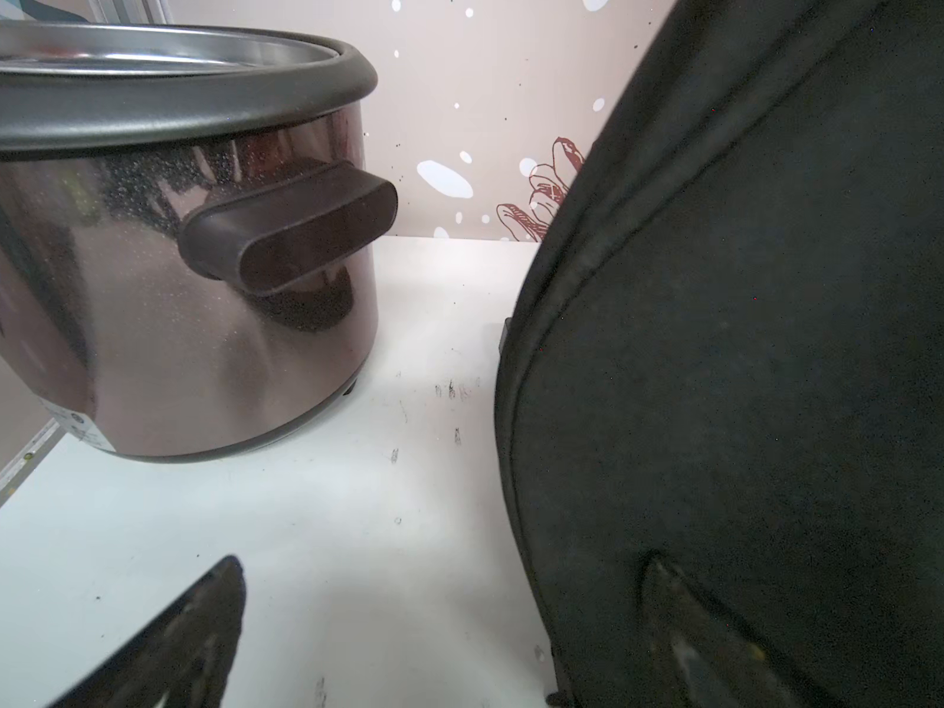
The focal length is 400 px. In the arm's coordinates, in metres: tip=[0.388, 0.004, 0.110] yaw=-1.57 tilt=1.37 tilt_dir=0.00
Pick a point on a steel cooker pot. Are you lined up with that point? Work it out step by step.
Steel cooker pot: pixel (128, 193)
Going straight down, the gripper lands at: (434, 693)
Gap right in the image ≈ -0.098 m
Gap up in the image ≈ 0.079 m
Image right, in the arm's axes = (cos(yaw), sin(yaw)) = (cos(-1.57), sin(-1.57)) = (0.001, -1.000)
Image up, in the arm's axes = (-sin(yaw), cos(yaw)) = (1.000, 0.001)
Move = gap right * image right + gap up * image up = -0.098 * (0.001, -1.000) + 0.079 * (1.000, 0.001) = (0.079, 0.098) m
Goal = tip + move = (0.388, 0.004) + (0.079, 0.098) = (0.467, 0.102) m
Distance to move = sqrt(0.079^2 + 0.098^2) = 0.126 m
Lined up (within 0.02 m)? 0.126 >= 0.02, so no
